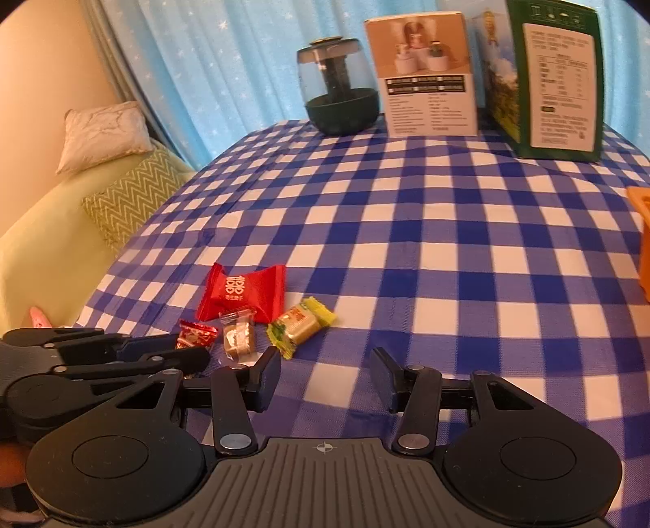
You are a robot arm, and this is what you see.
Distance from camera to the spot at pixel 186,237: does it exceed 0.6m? no
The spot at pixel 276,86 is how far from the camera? 0.758m
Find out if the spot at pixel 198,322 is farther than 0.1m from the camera yes
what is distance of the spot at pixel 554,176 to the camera 0.239m
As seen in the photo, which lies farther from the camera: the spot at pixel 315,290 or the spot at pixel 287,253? the spot at pixel 287,253
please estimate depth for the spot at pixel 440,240 0.224m
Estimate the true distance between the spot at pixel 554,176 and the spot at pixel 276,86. 0.795m
